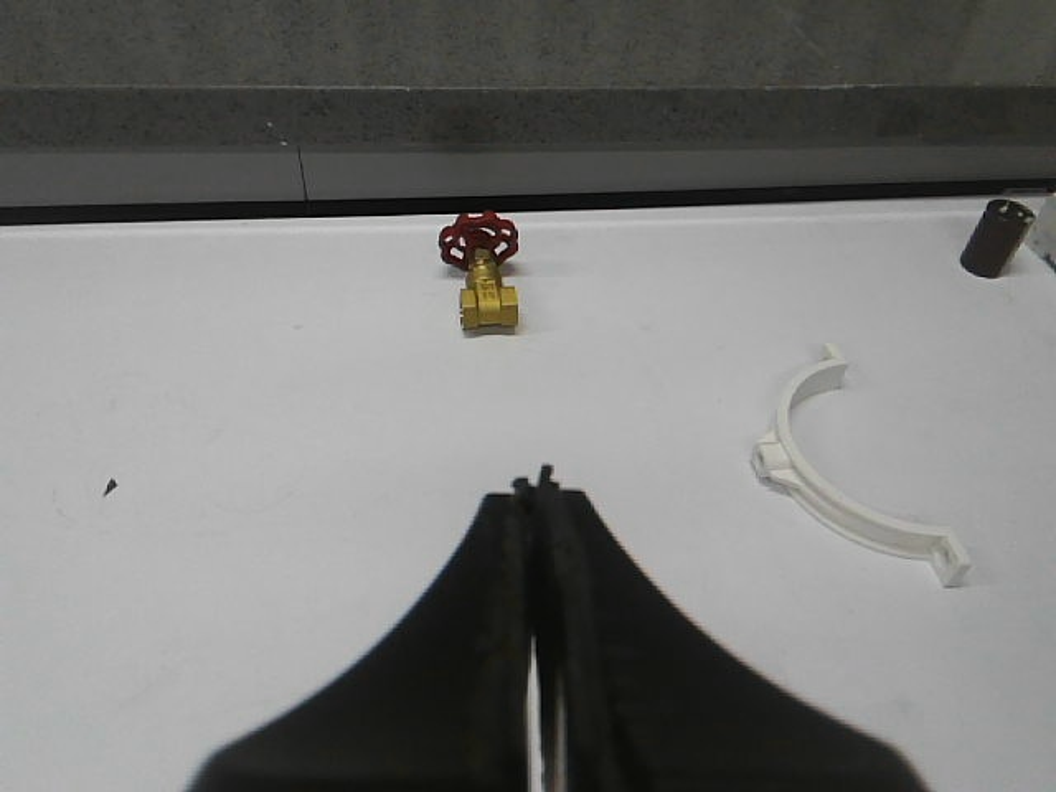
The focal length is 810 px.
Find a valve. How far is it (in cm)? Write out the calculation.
Pixel: (479, 240)
Edge pixels: (478, 213), (478, 327)
Apparent span = 327 - 213 = 114 px
Physical span ≈ 7.4 cm
Depth = focal length × physical span / apparent span = 810 × 7.4 / 114 = 52.6 cm
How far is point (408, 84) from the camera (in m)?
0.520
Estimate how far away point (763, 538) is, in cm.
39.7
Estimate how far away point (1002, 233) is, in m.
0.548
